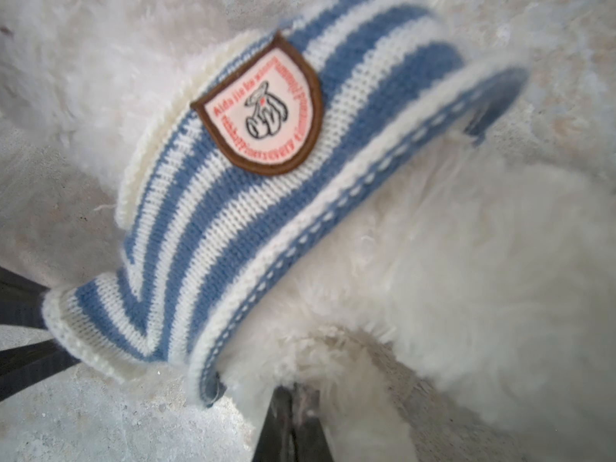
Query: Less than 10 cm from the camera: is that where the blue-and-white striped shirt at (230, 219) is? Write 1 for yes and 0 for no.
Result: 1
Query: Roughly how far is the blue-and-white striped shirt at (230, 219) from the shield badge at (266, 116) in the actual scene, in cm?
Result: 2.8 cm
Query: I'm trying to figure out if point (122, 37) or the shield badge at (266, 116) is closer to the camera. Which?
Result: the shield badge at (266, 116)
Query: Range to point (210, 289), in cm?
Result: 7.3 cm
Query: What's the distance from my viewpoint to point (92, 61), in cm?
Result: 9.1 cm
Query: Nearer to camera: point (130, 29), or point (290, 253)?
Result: point (290, 253)
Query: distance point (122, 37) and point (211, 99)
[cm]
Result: 5.1 cm
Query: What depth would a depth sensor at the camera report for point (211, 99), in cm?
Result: 7.3 cm
